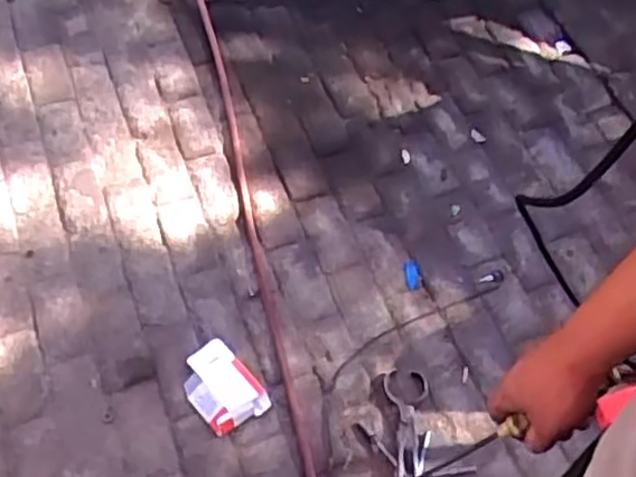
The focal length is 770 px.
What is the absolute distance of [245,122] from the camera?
2.085 metres

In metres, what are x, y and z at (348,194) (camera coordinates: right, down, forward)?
(0.078, -0.111, 1.951)

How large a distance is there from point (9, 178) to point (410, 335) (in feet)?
3.424

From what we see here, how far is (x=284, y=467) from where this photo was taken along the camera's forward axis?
1530 mm

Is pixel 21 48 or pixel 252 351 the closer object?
pixel 252 351

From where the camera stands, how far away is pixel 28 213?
6.117ft

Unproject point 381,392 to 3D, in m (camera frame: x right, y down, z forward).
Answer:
(0.133, 0.324, 1.625)

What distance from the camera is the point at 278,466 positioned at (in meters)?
1.528

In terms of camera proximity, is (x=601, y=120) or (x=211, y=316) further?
(x=601, y=120)

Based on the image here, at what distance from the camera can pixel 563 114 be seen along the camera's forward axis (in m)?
2.168

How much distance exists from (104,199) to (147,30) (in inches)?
23.82

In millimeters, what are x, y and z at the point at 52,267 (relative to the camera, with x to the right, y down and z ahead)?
(-607, 65, 1788)

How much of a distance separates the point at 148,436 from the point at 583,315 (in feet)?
3.673

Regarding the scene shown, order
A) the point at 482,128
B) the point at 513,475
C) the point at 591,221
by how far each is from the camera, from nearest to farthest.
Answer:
the point at 513,475 → the point at 591,221 → the point at 482,128

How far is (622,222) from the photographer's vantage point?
193.2 centimetres

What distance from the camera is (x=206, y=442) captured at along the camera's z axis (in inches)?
61.15

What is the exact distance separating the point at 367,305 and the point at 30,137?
3.212ft

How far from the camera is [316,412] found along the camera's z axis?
1.595 metres

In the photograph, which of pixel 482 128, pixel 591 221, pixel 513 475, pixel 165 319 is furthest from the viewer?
pixel 482 128

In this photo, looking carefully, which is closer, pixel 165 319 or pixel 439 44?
pixel 165 319

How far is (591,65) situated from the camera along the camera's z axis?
2.301m

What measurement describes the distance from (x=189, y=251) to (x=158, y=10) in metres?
0.848

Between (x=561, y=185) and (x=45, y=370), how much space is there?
134.1 centimetres
